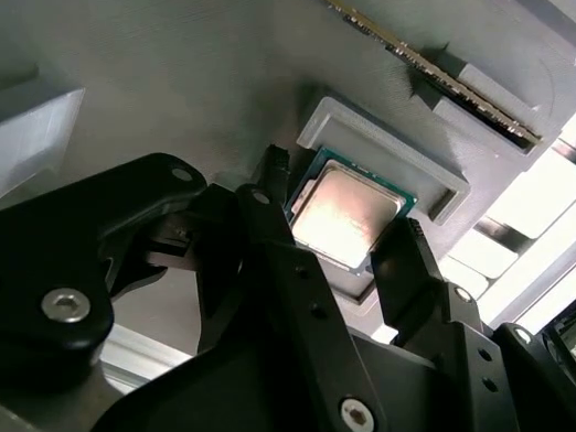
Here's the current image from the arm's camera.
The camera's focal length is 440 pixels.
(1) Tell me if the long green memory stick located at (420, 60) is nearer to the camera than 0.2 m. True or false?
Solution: true
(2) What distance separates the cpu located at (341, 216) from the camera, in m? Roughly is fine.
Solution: 0.15 m
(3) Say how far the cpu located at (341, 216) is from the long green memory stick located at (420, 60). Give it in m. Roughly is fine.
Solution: 0.06 m
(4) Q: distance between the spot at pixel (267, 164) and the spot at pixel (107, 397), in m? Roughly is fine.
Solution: 0.09 m
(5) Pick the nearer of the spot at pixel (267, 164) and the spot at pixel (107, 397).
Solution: the spot at pixel (107, 397)
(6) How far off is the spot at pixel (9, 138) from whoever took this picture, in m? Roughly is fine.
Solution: 0.12 m
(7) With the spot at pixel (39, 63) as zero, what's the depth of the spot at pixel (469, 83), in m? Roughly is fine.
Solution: -0.03 m
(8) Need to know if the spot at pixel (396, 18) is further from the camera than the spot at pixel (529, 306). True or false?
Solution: false
